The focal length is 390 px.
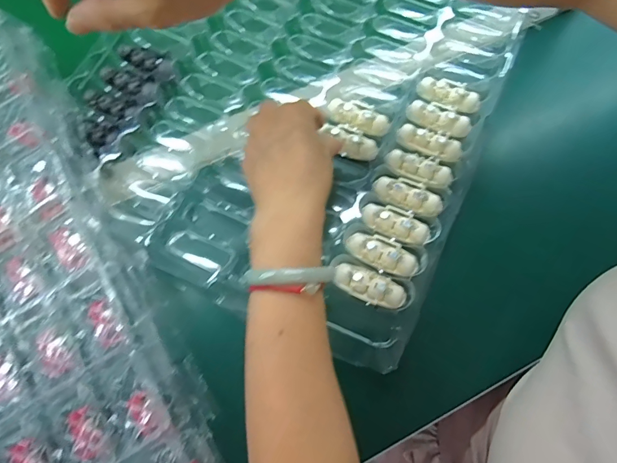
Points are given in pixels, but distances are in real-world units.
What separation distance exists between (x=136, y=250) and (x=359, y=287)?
189 millimetres

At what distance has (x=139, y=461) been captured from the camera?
277 millimetres

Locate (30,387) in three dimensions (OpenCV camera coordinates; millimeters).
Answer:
(-206, 116, 309)

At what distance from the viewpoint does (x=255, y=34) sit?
431 millimetres

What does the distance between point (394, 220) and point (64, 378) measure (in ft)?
0.95

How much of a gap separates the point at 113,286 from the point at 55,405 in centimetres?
9.5

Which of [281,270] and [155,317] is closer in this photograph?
[281,270]

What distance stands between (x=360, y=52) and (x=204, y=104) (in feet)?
0.58

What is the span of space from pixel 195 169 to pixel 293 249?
0.616 ft

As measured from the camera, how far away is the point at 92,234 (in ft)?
1.06

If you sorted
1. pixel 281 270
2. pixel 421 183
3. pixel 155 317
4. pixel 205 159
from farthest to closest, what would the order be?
1. pixel 205 159
2. pixel 421 183
3. pixel 155 317
4. pixel 281 270

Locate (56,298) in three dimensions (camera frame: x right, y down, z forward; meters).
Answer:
(-0.194, 0.053, 0.320)

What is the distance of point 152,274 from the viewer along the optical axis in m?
0.33

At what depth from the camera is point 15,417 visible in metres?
0.30

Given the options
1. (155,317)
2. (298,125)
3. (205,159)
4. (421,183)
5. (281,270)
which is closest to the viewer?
(281,270)

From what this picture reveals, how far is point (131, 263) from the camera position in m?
0.33

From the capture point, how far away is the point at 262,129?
288mm

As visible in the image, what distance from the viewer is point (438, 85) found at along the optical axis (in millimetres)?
387

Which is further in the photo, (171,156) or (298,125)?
(171,156)

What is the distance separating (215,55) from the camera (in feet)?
1.39

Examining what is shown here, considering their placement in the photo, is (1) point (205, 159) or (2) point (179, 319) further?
(1) point (205, 159)

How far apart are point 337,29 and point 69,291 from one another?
36.5cm

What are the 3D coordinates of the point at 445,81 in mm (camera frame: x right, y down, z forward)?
(143, -156, 389)
